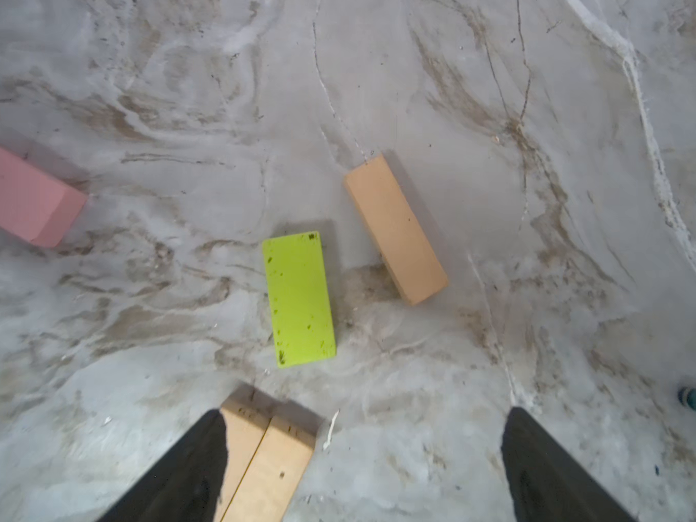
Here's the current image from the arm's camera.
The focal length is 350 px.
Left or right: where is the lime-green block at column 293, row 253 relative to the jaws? left
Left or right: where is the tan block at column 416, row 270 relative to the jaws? right
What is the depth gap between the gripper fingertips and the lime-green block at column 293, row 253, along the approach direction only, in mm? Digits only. 92
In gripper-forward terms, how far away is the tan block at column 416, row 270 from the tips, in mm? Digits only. 93
